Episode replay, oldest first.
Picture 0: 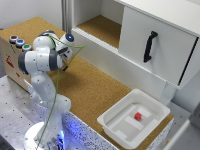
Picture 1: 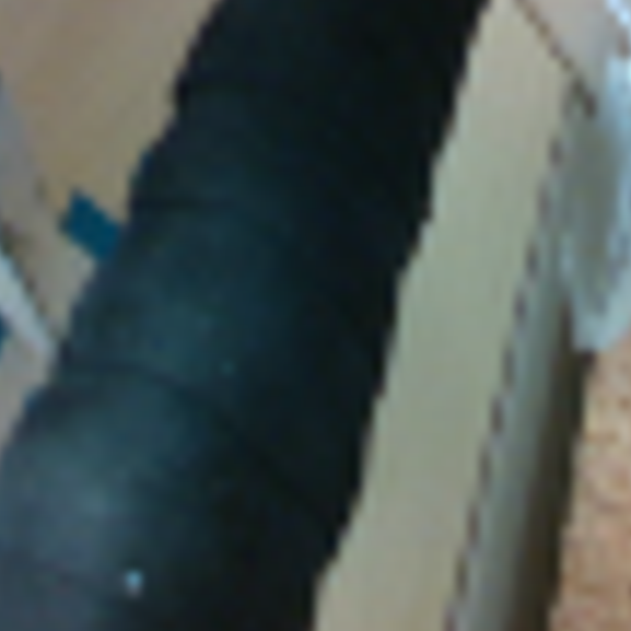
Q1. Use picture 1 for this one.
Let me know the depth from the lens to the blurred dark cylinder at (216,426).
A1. 10.9 cm

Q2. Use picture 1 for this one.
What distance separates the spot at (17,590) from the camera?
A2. 10.4 cm

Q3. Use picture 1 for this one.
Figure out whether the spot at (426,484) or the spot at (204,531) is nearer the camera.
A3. the spot at (204,531)

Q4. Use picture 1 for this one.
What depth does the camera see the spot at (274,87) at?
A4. 12.7 cm

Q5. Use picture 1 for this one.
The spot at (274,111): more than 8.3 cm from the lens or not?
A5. yes

